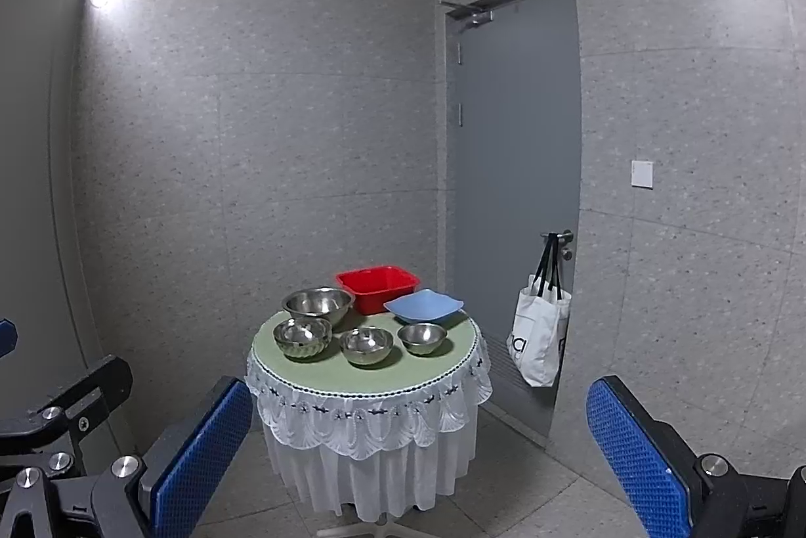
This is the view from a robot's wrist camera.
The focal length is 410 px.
Which side of the white tote do I nudge, right or left, so it ends up closer to the middle of the image?
A. left B. right
=> B. right
If I push the white tote from its left side, will it move toward the centre or away from the centre of the photo?
A. toward the centre B. away from the centre
=> B. away from the centre
